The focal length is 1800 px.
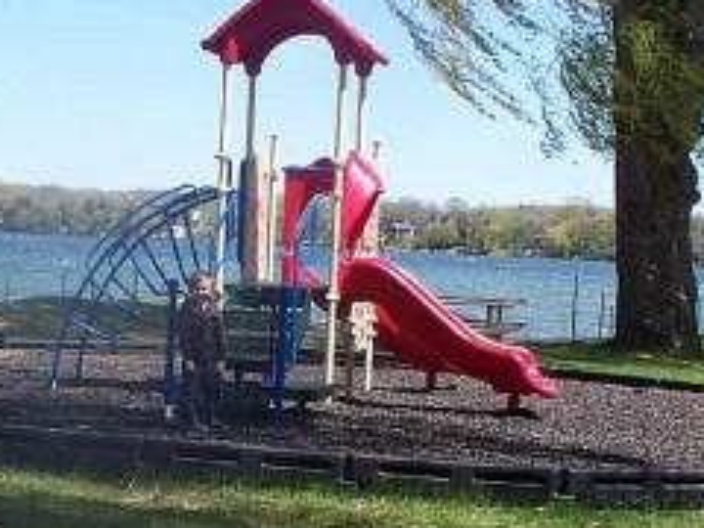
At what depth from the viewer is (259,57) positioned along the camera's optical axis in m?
13.7

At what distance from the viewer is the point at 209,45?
1337 centimetres

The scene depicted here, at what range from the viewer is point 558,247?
248 ft

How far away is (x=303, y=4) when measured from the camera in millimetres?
13312

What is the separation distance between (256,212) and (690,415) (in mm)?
4024

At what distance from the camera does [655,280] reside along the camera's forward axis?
2489 cm

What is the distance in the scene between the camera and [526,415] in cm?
1383

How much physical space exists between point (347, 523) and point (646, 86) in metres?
15.3

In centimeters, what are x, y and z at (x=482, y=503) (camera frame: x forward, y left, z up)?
(995, -72, -132)

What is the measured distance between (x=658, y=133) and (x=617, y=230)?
1777 millimetres

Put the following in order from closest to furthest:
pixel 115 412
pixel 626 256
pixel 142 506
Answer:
pixel 142 506
pixel 115 412
pixel 626 256

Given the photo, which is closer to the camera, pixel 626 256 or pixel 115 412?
pixel 115 412

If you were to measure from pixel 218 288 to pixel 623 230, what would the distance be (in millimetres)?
13941

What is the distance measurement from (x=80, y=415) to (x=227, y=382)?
184 cm

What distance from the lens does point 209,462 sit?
33.7 feet

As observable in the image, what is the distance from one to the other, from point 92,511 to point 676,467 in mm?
3662

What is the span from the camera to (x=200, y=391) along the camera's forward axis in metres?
12.0

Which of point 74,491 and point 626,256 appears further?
point 626,256

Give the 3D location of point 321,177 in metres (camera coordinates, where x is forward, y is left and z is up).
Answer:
(14.28, 0.25, 0.68)

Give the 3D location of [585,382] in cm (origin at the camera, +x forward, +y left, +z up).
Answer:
(1716, -219, -112)

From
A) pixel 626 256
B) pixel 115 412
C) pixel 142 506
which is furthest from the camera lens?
pixel 626 256

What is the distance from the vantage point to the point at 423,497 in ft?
32.9
